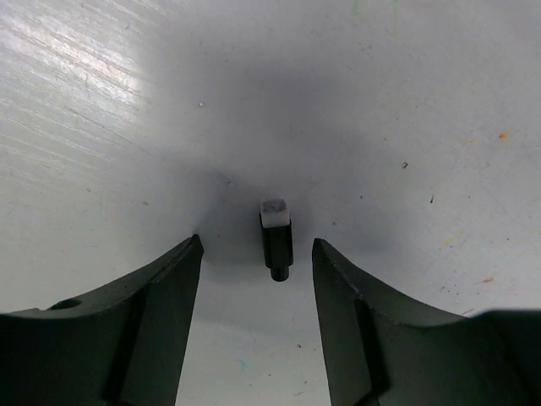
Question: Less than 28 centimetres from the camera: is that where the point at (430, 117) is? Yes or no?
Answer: Yes

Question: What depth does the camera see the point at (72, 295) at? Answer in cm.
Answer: Approximately 15.8 centimetres

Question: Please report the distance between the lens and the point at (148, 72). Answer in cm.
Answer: Approximately 10.9 centimetres

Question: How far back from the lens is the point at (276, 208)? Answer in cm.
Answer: Approximately 13.8 centimetres

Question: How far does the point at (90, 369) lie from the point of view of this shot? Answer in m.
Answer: Approximately 0.061 metres

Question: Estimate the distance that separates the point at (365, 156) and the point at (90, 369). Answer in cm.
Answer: Approximately 11.6 centimetres

